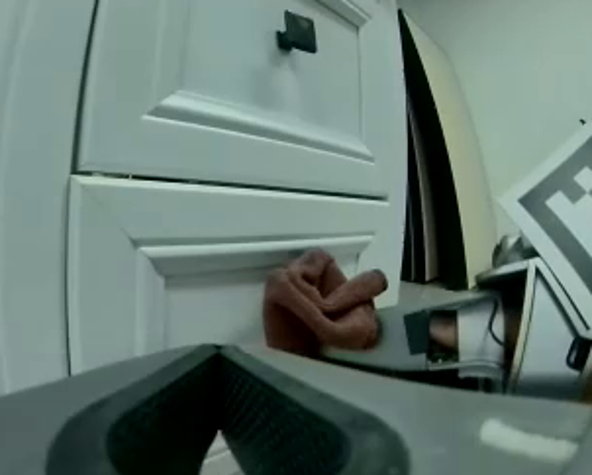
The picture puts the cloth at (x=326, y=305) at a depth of 163 mm.
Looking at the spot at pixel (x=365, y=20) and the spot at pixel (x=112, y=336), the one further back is the spot at pixel (x=365, y=20).
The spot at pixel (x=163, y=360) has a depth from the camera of 93 mm.
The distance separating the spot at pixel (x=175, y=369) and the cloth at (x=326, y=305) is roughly 92 mm.
